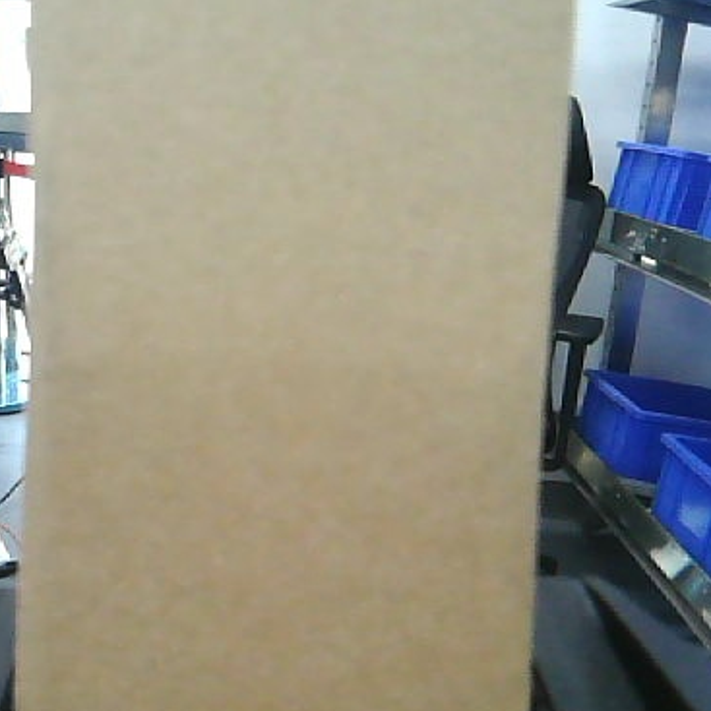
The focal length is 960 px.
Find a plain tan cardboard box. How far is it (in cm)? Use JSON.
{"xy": [303, 148], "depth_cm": 7.9}
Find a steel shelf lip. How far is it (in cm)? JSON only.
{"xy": [704, 603], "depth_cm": 165.2}
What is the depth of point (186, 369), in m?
0.081
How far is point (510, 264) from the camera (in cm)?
8.0
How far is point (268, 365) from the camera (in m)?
0.080
